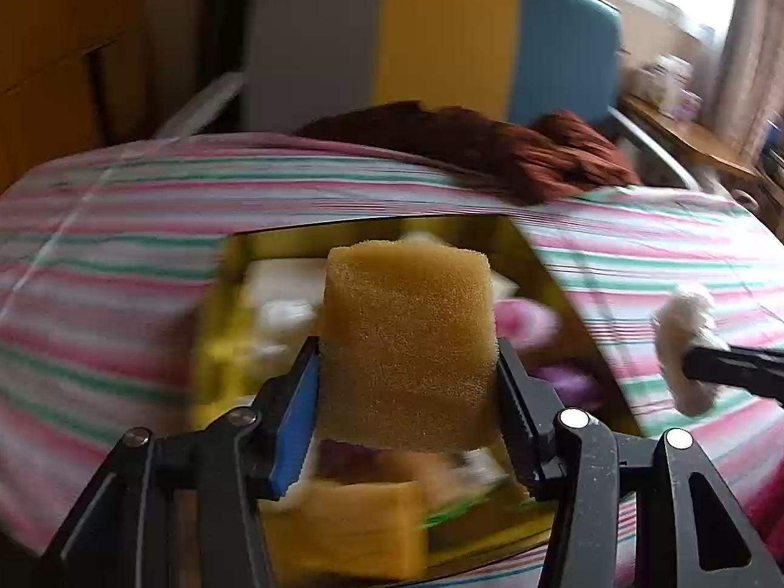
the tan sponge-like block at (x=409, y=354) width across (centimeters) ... 5.2
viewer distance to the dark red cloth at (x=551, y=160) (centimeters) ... 50.4
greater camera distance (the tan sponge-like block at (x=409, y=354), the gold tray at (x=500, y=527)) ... gold tray
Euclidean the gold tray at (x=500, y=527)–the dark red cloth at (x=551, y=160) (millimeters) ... 468
